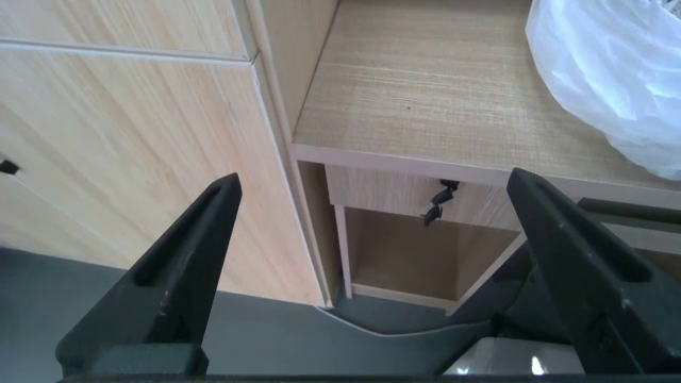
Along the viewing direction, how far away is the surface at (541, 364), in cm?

~83.1 centimeters.

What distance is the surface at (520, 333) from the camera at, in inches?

~34.6 inches.

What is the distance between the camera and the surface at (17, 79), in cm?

~31.6 centimeters.

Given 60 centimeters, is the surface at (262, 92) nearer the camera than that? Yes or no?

Yes.

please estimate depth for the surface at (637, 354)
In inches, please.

~2.8 inches.

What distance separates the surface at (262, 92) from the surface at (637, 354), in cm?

~27.6 centimeters.

